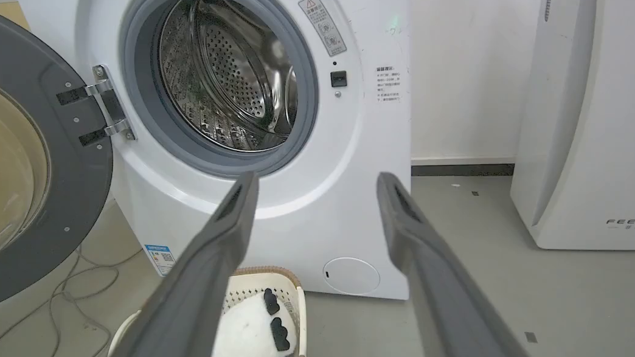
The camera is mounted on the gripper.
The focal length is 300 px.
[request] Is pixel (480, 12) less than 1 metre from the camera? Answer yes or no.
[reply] yes
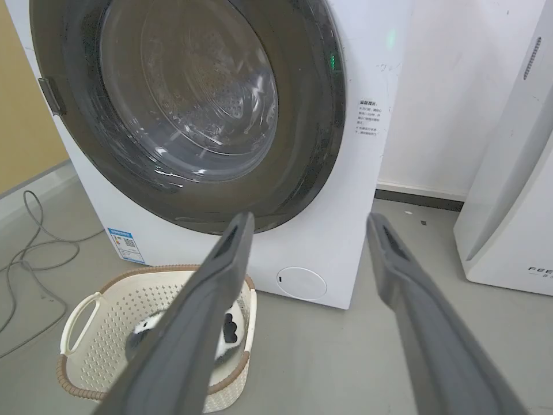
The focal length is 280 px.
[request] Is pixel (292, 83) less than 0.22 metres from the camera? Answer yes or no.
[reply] no
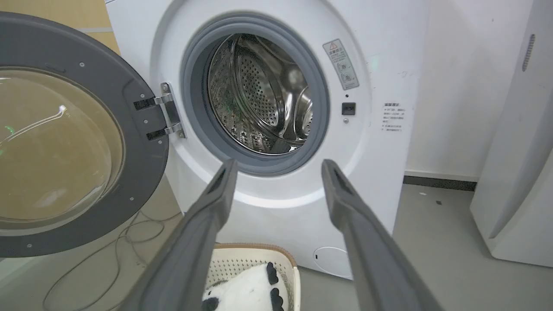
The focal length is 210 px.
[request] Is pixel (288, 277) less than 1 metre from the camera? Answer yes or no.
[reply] yes
